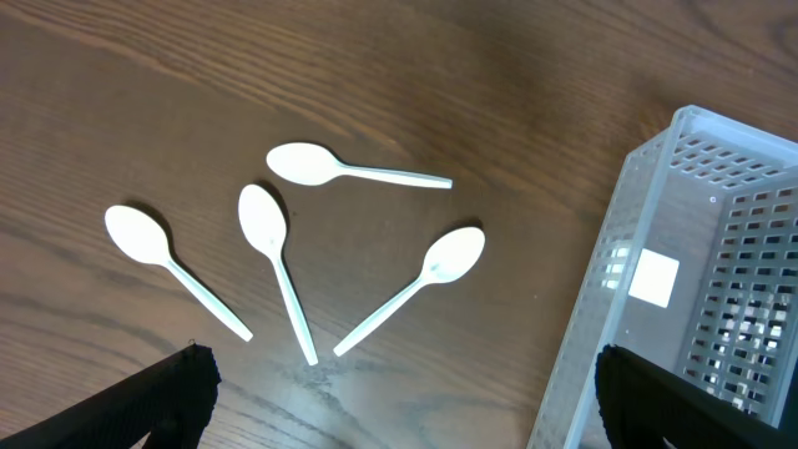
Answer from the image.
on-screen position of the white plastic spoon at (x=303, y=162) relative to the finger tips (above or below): Above.
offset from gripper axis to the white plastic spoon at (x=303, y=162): Left 3.5 inches / down 1.6 inches.
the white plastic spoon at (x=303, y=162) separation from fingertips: 11.9 inches.
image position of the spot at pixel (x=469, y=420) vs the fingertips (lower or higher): Lower.
